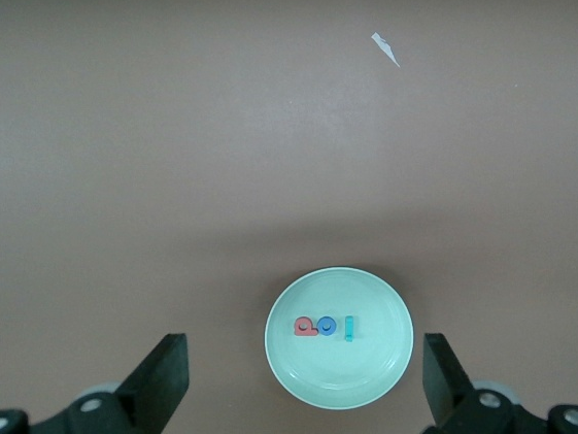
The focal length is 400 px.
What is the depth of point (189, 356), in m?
0.553
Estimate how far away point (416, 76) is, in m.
0.529
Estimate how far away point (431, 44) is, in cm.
52.6
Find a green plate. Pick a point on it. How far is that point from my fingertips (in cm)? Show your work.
Where the fingertips would meet: pixel (306, 342), depth ≈ 16.4 cm
Green plate: pixel (334, 372), depth ≈ 55.5 cm
Ahead = object depth − fingertip depth = 55.5 − 16.4 = 39.1 cm
Right of the fingertips ≈ 1.4 cm
Down from the fingertips ≈ 19.1 cm
Total distance = √(ahead² + right² + down²) = √(39.1² + 1.4² + 19.1²) = 43.5 cm
